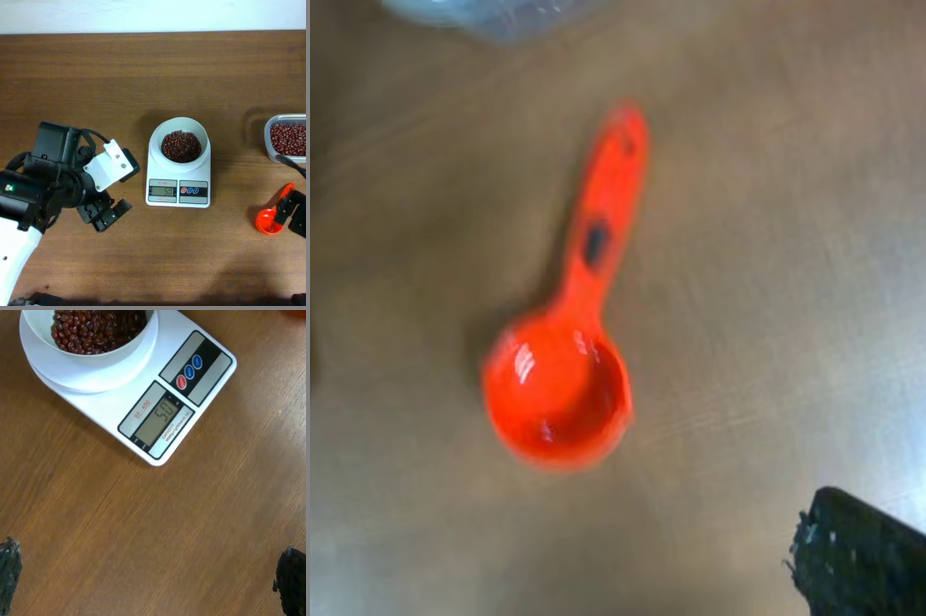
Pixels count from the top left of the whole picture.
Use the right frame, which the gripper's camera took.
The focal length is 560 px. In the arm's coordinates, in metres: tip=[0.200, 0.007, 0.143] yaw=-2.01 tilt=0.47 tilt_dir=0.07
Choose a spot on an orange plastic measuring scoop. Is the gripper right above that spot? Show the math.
Orange plastic measuring scoop: pixel (555, 385)
Spot straight below the gripper: (628, 380)
Gap right in the picture ≈ -0.032 m
Gap up in the picture ≈ -0.004 m
Picture right, in the arm's axes = (cos(yaw), sin(yaw)) = (cos(-2.01), sin(-2.01)) = (-0.425, -0.905)
Picture up, in the arm's axes = (-sin(yaw), cos(yaw)) = (0.905, -0.425)
Move = gap right × picture right + gap up × picture up = -0.032 × (-0.425, -0.905) + (-0.004) × (0.905, -0.425) = (0.010, 0.031) m
Goal = tip + move = (0.200, 0.007) + (0.010, 0.031) = (0.210, 0.038) m
Length of the move = √(0.010² + 0.031²) = 0.033 m
Lined up (within 0.02 m)? 0.033 ≥ 0.02, so no
